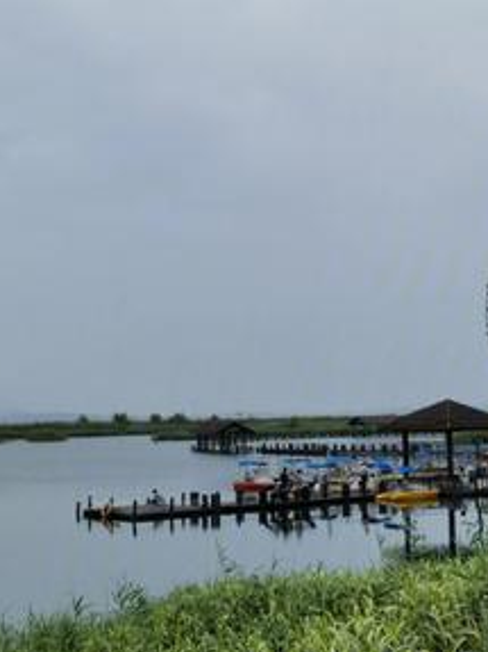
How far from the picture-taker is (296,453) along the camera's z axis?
2540 inches

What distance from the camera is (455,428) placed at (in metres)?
22.9

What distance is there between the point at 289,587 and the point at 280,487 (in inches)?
953

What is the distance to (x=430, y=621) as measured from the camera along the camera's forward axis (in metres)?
5.21

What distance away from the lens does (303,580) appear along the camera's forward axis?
10963mm

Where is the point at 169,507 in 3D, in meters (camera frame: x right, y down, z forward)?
(-2.33, 5.75, 31.75)

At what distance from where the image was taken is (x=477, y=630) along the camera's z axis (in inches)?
184

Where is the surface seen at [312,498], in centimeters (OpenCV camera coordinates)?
(245, 603, 3452)

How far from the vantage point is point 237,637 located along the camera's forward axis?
8.20 m

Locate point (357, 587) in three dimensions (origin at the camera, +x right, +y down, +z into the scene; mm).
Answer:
(1083, 2443, 9283)

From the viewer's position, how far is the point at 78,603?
1120cm

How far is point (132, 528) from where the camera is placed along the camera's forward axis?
30407 mm

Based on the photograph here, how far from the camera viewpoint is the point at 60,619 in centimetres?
1176

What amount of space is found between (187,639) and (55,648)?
2.15 m
